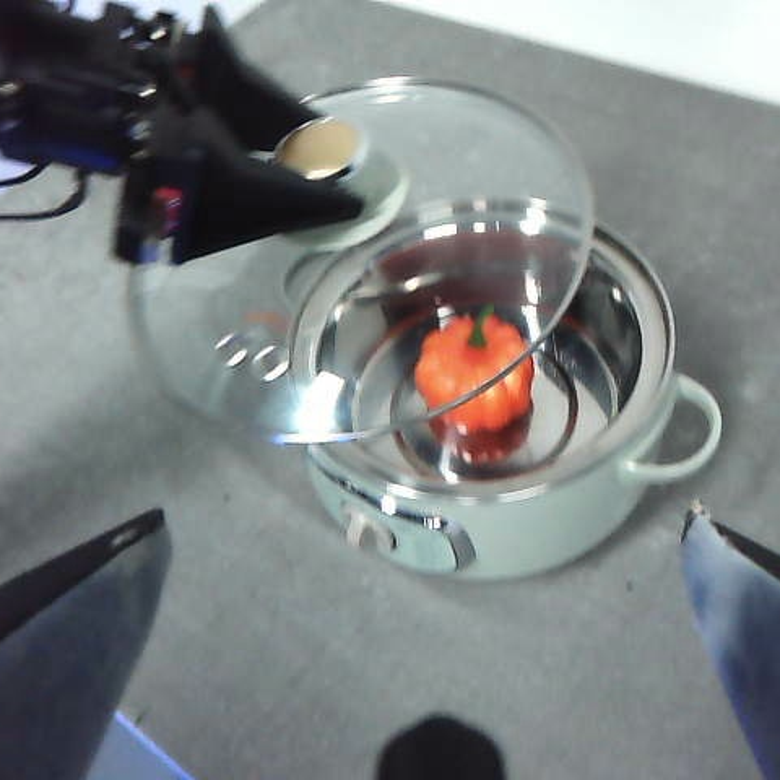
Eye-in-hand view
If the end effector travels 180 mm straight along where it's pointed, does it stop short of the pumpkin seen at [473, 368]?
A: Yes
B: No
A
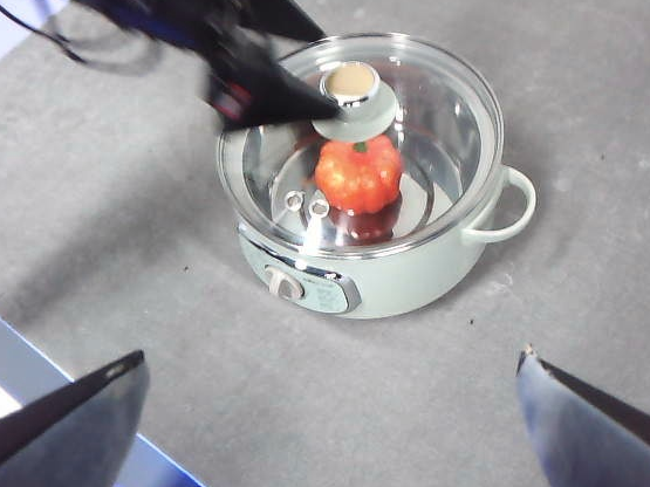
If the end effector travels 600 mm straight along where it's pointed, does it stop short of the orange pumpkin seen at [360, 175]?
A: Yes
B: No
B
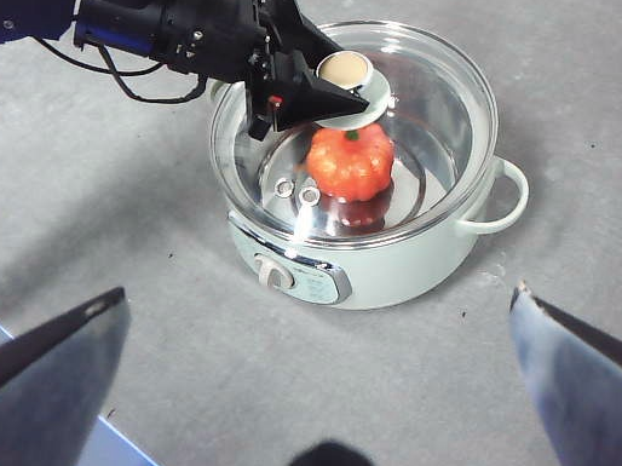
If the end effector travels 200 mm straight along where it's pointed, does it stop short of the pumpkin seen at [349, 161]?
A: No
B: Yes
B
